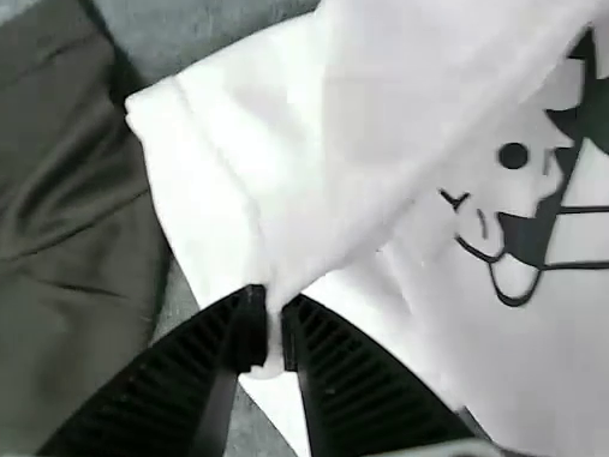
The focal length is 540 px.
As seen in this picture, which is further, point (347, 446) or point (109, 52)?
point (109, 52)

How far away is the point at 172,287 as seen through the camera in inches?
8.68

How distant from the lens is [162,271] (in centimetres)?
21.7

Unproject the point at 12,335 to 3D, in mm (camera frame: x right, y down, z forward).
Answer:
(-120, 44, 225)

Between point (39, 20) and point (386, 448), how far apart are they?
186 mm

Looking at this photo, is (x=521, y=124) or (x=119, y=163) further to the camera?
(x=119, y=163)

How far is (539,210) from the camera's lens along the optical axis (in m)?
0.17

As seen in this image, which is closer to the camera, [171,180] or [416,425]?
[416,425]

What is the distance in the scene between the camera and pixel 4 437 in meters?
0.24

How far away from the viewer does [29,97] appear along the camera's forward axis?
20.0 cm

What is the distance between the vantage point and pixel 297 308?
0.12m

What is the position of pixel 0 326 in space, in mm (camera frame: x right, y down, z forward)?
(-125, 40, 224)

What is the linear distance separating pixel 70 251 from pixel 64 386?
0.197 ft

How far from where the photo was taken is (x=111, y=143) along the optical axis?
20.4 cm

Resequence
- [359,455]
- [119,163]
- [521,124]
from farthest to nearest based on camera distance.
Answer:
[119,163]
[521,124]
[359,455]

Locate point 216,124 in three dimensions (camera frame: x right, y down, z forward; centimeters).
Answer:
(-2.8, -3.3, 17.1)

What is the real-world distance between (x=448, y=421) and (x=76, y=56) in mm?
177

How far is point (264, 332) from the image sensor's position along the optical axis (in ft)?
0.40

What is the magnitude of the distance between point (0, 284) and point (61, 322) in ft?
0.09

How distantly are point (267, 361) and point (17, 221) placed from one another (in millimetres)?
141

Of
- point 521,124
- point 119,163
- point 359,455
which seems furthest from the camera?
point 119,163

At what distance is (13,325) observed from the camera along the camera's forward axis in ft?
0.73
